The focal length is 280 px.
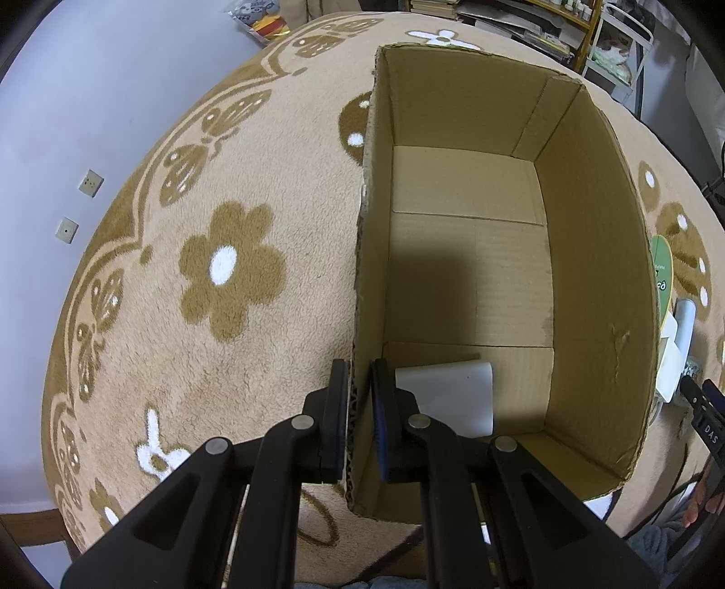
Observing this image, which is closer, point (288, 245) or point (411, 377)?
point (411, 377)

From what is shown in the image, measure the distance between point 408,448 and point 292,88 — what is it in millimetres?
368

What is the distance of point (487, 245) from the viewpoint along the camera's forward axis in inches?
7.64

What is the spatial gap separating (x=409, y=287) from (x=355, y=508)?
0.147 metres

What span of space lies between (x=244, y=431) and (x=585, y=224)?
29.1 cm

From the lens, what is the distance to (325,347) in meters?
0.194

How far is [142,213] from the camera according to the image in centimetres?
26.6

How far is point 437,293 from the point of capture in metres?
0.193

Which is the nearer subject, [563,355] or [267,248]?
[563,355]

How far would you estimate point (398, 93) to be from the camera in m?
0.155

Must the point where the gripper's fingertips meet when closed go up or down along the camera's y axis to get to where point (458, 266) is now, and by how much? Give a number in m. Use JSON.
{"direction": "up", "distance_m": 0.057}

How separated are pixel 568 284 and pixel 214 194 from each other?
321 millimetres

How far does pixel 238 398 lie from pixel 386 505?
14.8 centimetres

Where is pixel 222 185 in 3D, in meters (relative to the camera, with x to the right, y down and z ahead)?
(-0.137, -0.111, 0.242)

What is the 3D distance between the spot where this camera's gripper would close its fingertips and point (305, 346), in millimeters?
76

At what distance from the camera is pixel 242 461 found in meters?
0.064

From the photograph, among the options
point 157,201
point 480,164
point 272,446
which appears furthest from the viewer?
point 157,201

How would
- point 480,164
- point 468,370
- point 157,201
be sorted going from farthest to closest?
point 157,201 → point 480,164 → point 468,370

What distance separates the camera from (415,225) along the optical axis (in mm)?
204

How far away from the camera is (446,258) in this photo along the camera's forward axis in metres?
0.196

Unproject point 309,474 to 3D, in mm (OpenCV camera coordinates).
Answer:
(-13, 48, 64)

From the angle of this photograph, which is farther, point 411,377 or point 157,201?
point 157,201

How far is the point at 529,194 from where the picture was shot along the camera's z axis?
0.642ft

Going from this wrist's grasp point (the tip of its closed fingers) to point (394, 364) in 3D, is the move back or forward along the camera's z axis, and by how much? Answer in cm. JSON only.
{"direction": "forward", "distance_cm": 5.8}

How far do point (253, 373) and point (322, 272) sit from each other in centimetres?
9.4

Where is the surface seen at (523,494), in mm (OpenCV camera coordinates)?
(39, 47, 45)

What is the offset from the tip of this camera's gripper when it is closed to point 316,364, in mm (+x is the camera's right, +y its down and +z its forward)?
(-30, 13, 62)
